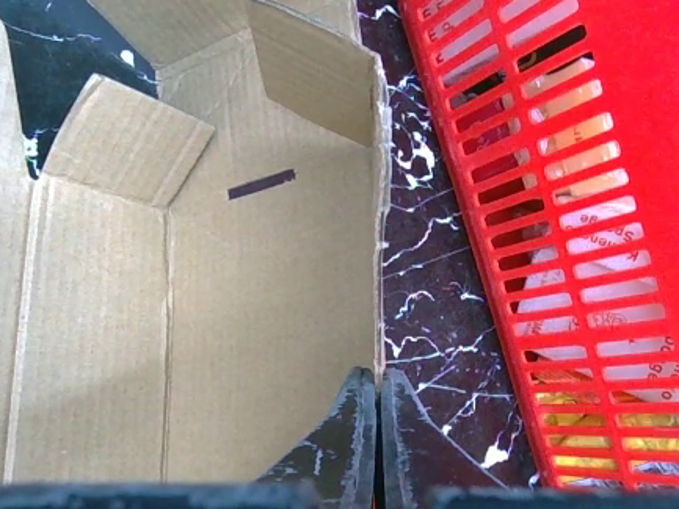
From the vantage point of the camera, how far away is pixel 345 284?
0.18 m

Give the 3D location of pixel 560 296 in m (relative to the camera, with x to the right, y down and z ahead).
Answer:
(0.131, 0.025, 0.355)

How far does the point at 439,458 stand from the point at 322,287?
99mm

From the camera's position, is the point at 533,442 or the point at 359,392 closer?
the point at 359,392

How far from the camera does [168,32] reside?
233 mm

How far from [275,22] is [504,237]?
0.24m

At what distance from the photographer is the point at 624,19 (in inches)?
11.78

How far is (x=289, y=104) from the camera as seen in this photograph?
0.20 meters

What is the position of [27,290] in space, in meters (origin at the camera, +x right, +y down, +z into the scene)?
(-0.093, 0.011, 0.190)

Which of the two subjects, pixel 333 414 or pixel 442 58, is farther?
pixel 442 58

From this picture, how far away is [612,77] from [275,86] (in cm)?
19.6

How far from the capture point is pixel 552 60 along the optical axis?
12.94 inches

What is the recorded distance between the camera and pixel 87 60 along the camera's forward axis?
232mm

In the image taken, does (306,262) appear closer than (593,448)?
Yes

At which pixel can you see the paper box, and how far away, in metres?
(83,285), 0.201 metres

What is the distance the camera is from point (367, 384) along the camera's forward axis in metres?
0.13

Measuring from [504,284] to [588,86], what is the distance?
125 mm

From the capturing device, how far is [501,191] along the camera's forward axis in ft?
1.22

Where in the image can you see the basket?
(664, 238)
